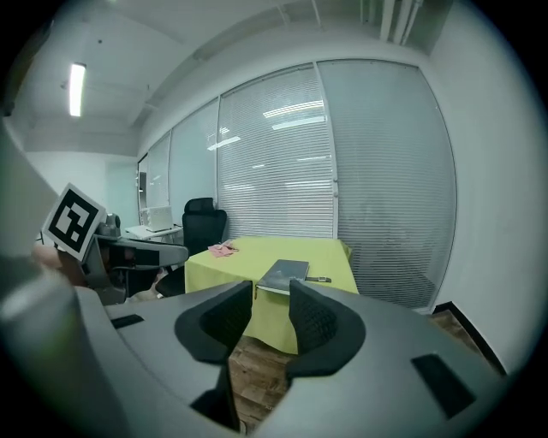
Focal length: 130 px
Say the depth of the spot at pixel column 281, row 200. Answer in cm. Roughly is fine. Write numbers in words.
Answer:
Ninety-nine centimetres.
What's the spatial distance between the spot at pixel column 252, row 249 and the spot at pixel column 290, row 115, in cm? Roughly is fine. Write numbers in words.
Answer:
One hundred seven centimetres.
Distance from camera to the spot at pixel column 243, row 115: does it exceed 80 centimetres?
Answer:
Yep.
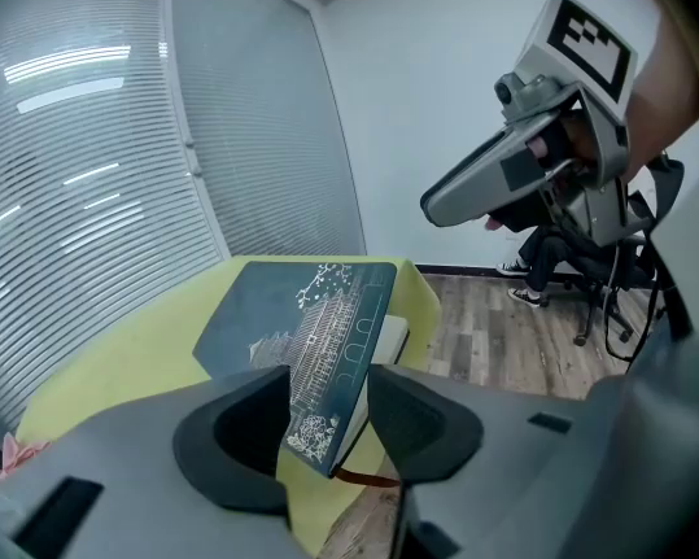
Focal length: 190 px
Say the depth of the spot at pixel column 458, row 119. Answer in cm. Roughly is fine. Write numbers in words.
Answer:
Ninety-six centimetres.
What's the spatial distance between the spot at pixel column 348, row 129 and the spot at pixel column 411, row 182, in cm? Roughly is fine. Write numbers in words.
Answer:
Fifty-eight centimetres.
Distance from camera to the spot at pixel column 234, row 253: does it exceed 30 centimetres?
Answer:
Yep.
